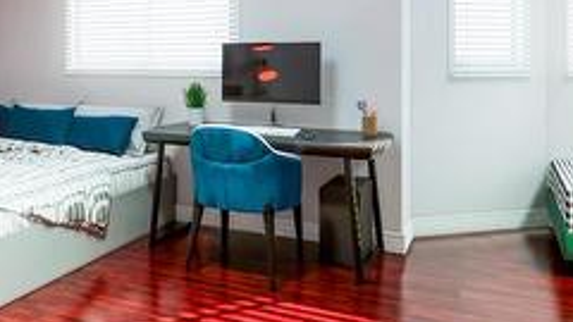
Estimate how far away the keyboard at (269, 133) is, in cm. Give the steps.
Opposite edges: (238, 127), (300, 130)
True size ≈ 40.5 cm
Size in the image = √((300 − 238)² + (130 − 127)²) = 62 px
Focal length ≈ 600 px
Depth = focal length × true size / size in the image = 600 × 40.5 / 62 = 391.9 cm
